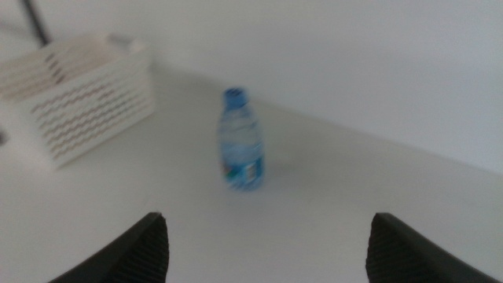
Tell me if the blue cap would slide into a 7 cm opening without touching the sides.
Yes
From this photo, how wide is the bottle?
6.0 cm
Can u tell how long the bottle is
15.2 cm
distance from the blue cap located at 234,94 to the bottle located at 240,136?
5.7 cm
